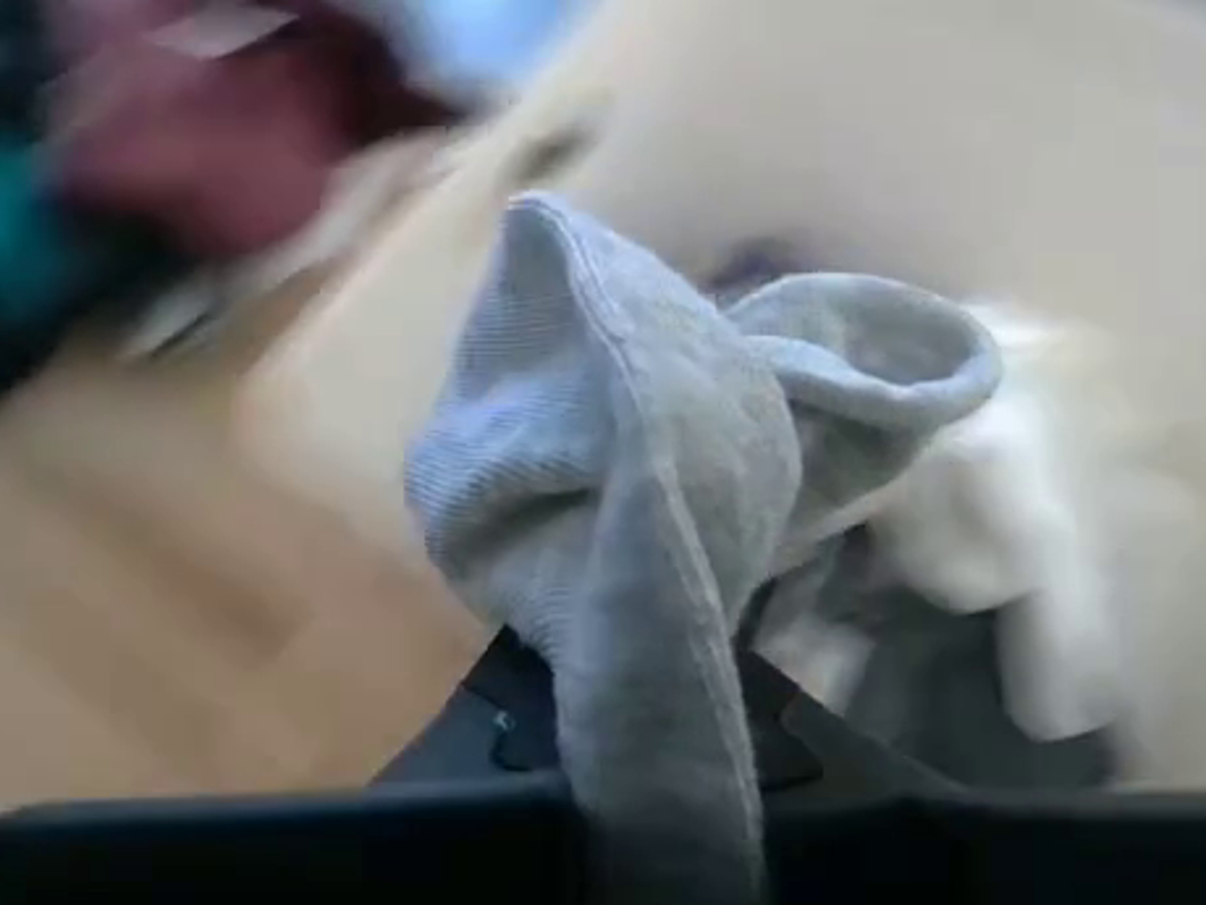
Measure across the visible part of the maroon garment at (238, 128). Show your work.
Physical size ~ 21.8 cm
Edges: (53, 128), (418, 128)
Apparent size = 418 - 53 = 365 px
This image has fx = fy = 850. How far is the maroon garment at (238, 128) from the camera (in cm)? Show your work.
Depth = focal length * physical size / apparent size = 850 * 21.8 / 365 = 50.8 cm
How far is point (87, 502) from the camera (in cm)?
47.9
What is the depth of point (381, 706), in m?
0.423
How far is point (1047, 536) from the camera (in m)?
0.306
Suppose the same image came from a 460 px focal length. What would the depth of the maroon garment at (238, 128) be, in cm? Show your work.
Depth = focal length * physical size / apparent size = 460 * 21.8 / 365 = 27.5 cm
